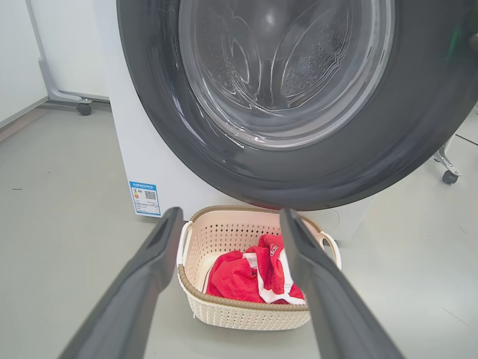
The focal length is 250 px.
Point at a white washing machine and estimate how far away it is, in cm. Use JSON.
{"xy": [287, 100], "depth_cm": 46.5}
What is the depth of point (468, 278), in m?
0.652
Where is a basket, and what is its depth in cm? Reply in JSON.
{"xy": [225, 228], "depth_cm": 58.4}
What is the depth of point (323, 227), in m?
0.639
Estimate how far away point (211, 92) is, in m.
0.467
